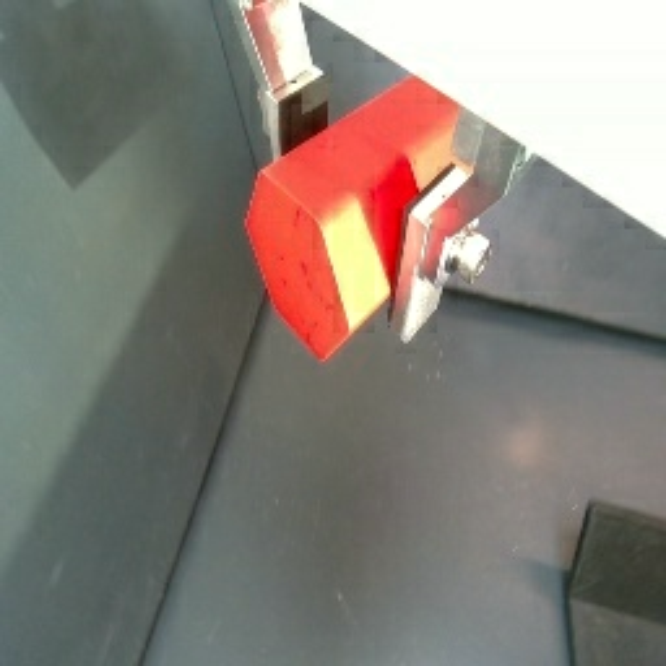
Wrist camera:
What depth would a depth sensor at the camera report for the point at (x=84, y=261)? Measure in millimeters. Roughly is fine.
205 mm.

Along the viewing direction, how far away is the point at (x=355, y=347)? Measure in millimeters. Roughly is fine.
290 mm.

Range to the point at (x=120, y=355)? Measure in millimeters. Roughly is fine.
212 mm.

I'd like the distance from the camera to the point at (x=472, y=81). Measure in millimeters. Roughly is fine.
75 mm.

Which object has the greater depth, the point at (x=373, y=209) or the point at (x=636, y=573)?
The point at (x=636, y=573).

